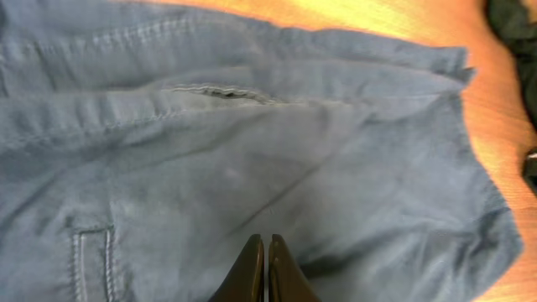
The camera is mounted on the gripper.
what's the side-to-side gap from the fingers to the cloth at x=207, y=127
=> For the cloth at x=207, y=127: 1.6 inches to the left.
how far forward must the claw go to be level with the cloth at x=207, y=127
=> Estimated 4.1 inches.
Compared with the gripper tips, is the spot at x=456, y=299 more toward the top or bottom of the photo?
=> The spot at x=456, y=299 is closer to the bottom edge than the gripper tips.
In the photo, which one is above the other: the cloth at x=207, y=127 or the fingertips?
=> The cloth at x=207, y=127 appears above the fingertips in the photo.
